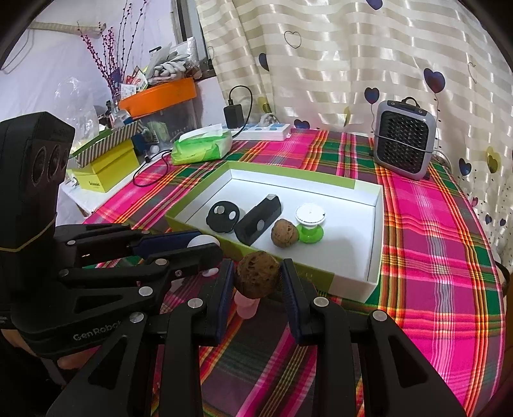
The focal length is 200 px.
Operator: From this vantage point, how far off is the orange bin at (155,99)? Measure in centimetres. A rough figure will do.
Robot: Its depth is about 44 centimetres.
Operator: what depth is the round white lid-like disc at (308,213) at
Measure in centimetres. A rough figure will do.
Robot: Around 20 centimetres.
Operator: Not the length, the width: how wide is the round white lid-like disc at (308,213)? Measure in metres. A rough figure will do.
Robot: Something like 0.03 metres.
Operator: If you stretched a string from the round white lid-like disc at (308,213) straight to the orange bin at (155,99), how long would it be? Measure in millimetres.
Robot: ~535 millimetres
